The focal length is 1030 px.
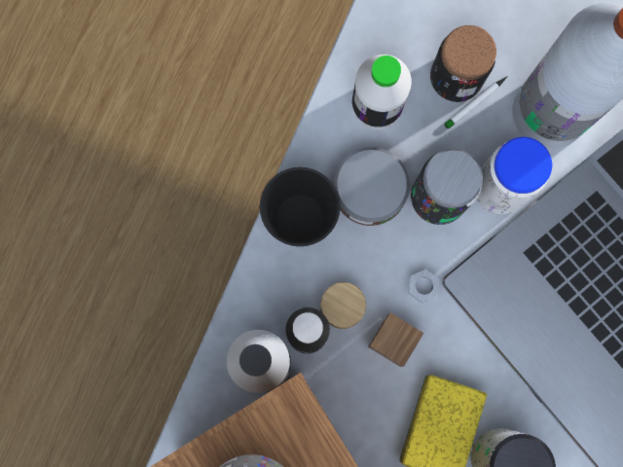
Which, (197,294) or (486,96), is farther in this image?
(197,294)

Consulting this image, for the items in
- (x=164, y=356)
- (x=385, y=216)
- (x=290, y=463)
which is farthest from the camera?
(x=164, y=356)

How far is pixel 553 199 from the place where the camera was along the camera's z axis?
1161 mm

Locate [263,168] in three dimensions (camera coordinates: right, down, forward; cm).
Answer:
(-8.9, -11.9, 189.7)

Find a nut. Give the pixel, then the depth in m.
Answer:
(432, 280), 1.142 m

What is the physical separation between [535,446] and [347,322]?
238mm

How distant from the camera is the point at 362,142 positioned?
1181 mm

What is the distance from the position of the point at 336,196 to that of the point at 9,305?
0.98 m

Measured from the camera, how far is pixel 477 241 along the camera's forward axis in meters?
1.17

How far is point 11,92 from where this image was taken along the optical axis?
1914mm

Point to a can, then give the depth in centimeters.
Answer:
[371,186], 113.8 centimeters

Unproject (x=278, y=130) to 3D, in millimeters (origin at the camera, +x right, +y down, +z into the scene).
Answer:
(-61, -191, 1907)

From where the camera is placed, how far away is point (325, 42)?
1931 mm

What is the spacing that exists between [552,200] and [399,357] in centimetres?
25.2

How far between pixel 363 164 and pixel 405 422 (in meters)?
0.29

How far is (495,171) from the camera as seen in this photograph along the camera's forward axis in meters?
1.05

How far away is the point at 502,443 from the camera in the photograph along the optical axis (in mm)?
1017

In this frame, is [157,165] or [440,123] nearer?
[440,123]

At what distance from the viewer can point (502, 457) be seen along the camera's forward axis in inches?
39.87
